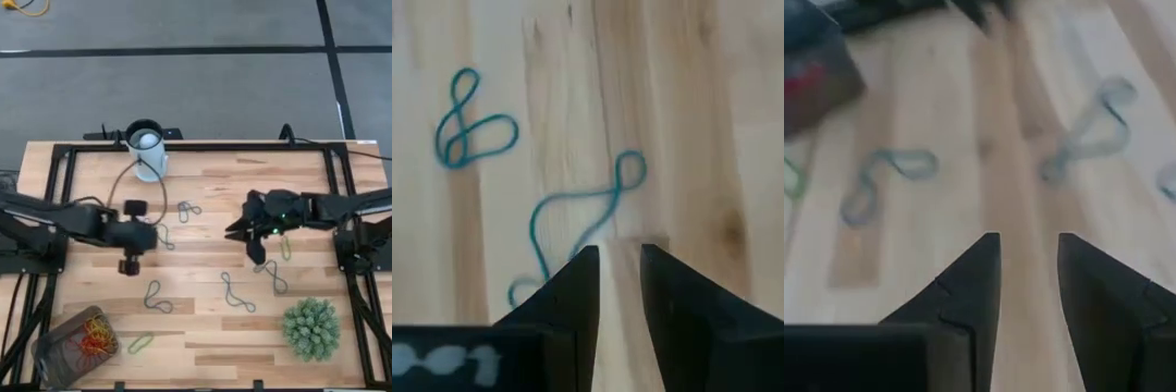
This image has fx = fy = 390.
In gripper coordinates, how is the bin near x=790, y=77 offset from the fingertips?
223mm left, 16mm up and 312mm forward.

